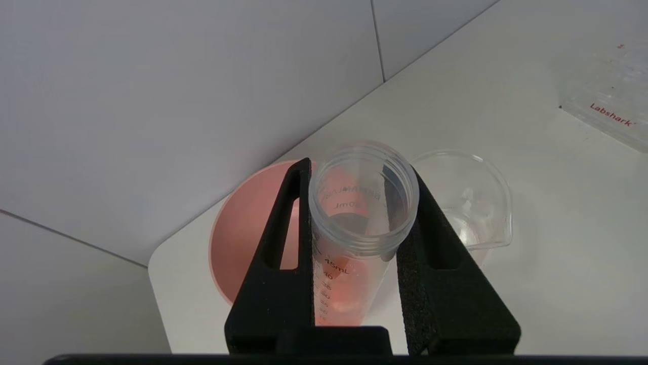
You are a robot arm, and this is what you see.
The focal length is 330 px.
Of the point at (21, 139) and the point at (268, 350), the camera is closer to the point at (268, 350).
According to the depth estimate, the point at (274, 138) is 40.2 cm from the camera.
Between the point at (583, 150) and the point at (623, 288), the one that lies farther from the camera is the point at (583, 150).
